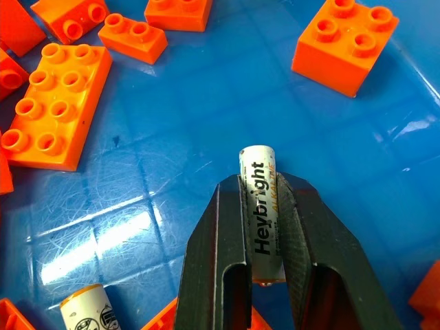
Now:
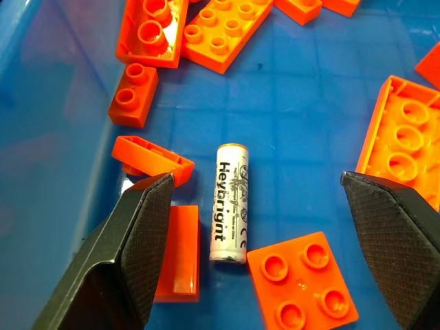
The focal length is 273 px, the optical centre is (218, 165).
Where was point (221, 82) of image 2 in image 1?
[77, 181]
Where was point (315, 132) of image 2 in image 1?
[201, 203]
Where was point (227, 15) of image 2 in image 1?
[55, 94]
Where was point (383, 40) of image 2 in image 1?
[249, 45]
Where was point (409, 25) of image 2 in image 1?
[272, 15]
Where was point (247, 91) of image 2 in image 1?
[109, 180]
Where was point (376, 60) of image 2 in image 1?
[247, 76]
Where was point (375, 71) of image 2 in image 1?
[249, 90]
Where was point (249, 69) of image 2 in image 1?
[105, 149]
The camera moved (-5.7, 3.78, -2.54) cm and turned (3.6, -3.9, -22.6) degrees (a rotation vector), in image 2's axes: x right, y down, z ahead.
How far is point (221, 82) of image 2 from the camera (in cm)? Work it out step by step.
Same point in image 1: (77, 181)
Lens distortion: small
Without the rotation = (77, 181) rotated by (-3.6, 3.9, 22.6) degrees = (101, 147)
Shift in x = 101 - 221 = -120 px
Pixels from centre = 101 - 218 = -117 px
Depth = (focal length × move right - pixels from centre × move ahead) / shift = (273 × (-5.7) - (-117) × (-2.54)) / (-120) = (-1556.1 - 297.18) / (-120) = -1853.28 / (-120) = 15.4 cm
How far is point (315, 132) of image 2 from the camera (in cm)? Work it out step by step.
Same point in image 1: (201, 203)
Lens distortion: small
Without the rotation = (201, 203) rotated by (-3.6, 3.9, 22.6) degrees = (202, 214)
Shift in x = 202 - 315 = -113 px
Pixels from centre = 202 - 218 = -16 px
Depth = (focal length × move right - pixels from centre × move ahead) / shift = (273 × (-5.7) - (-16) × (-2.54)) / (-113) = (-1556.1 - 40.64) / (-113) = -1596.74 / (-113) = 14.1 cm
